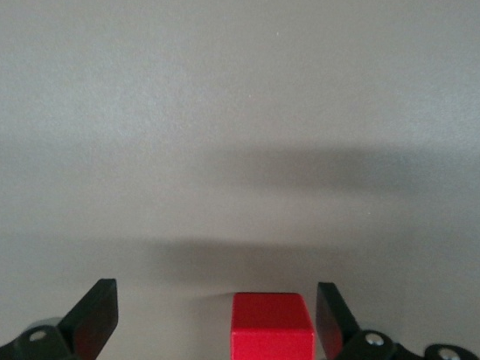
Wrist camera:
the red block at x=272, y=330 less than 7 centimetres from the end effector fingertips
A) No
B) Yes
B)
